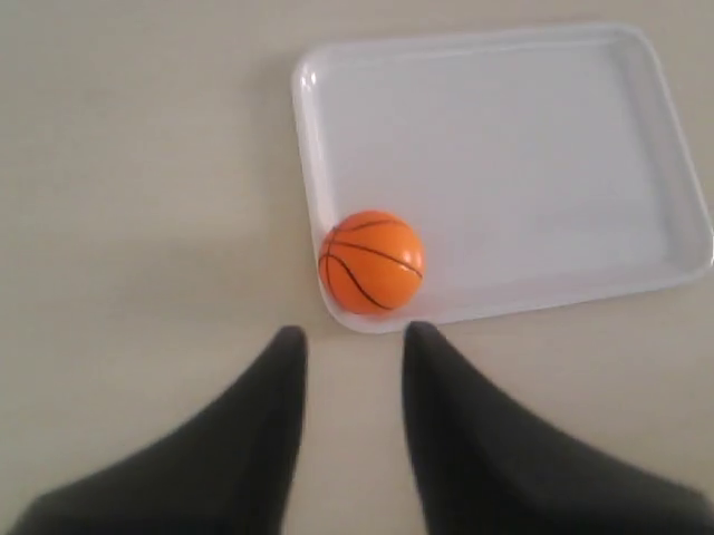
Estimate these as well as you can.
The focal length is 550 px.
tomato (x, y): Not in the image
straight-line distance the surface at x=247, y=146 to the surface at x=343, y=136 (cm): 6.2
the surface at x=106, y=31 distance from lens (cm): 36.0
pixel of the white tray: x=536, y=145
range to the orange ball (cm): 28.1
